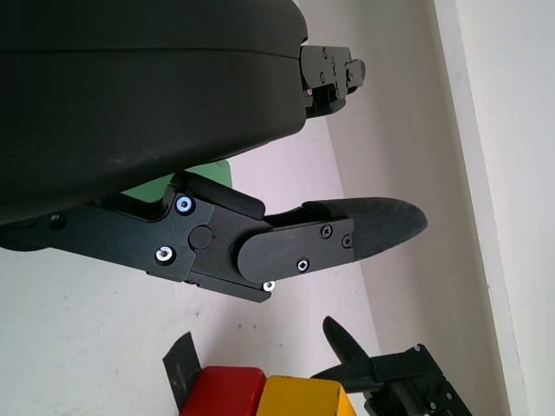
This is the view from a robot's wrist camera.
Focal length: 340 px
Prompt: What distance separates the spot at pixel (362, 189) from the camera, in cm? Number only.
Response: 62.7

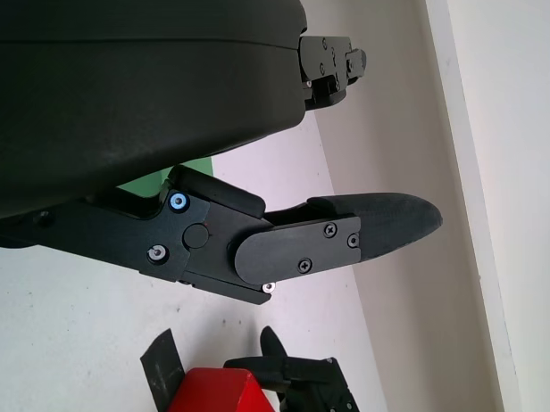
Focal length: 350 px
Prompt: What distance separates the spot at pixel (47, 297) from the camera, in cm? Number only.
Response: 15.7

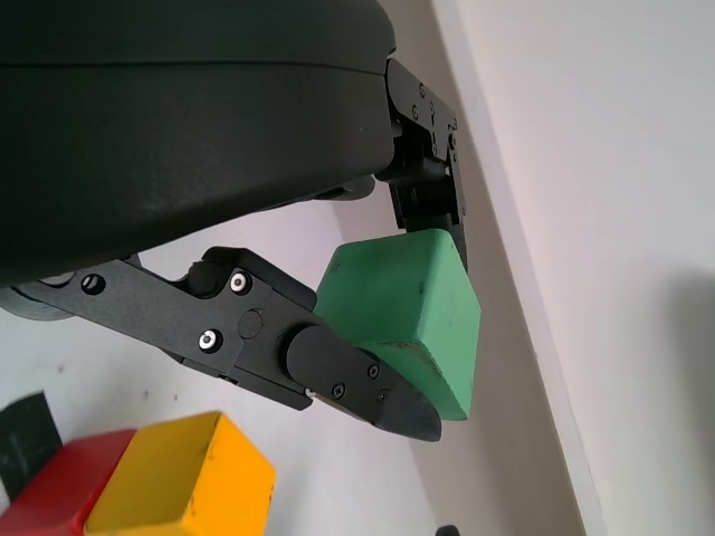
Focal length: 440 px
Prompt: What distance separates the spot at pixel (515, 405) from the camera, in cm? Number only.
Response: 63.1

